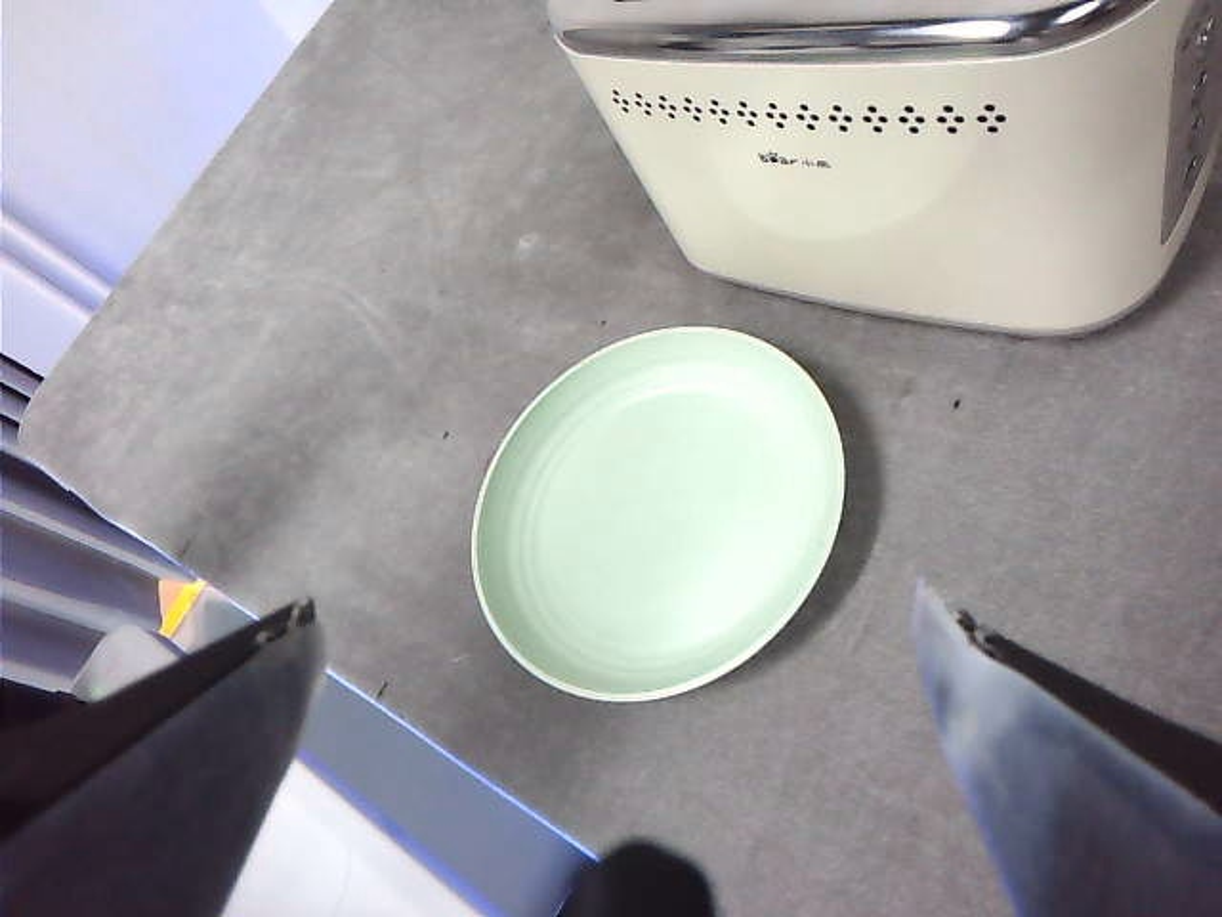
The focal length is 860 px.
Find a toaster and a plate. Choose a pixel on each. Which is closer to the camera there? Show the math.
Toaster: at (986, 163), depth ≈ 30.5 cm
Plate: at (659, 505), depth ≈ 43.8 cm
Compare the depths: 30.5 < 43.8
Closer to the camera: toaster
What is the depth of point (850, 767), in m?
0.351
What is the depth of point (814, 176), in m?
0.351
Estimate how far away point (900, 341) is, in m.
0.431
